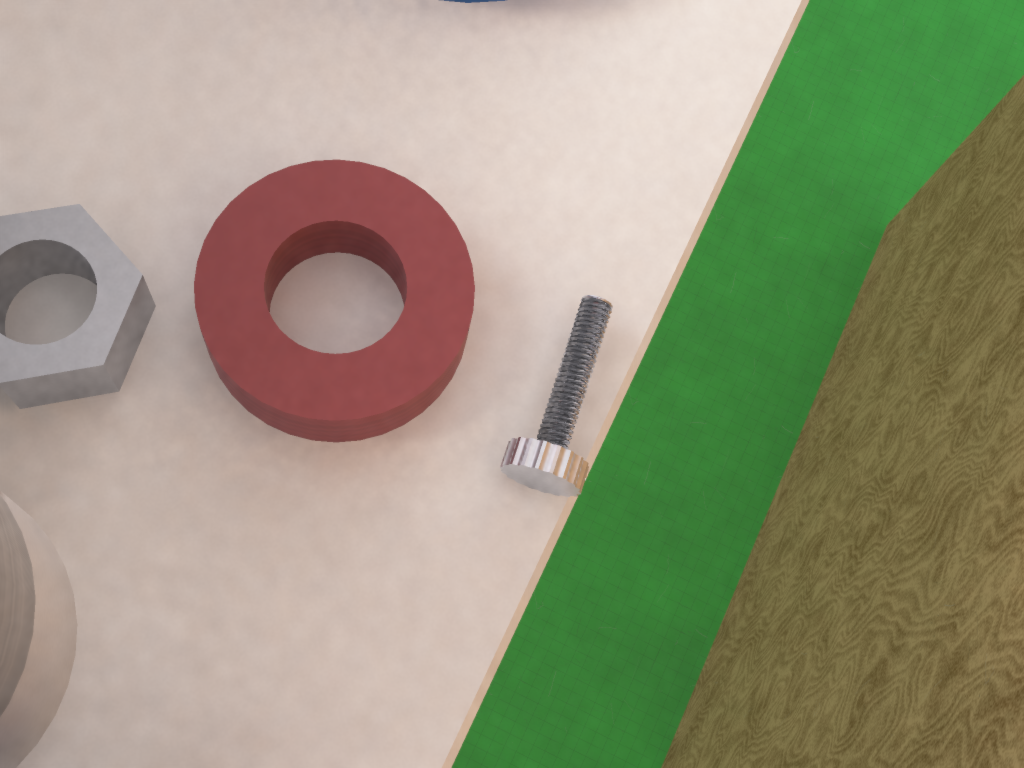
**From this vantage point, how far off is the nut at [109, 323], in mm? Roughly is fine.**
296

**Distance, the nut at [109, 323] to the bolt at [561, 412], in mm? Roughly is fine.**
102

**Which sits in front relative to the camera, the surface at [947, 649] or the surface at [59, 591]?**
surface at [59, 591]

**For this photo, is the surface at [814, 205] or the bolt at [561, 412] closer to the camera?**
bolt at [561, 412]

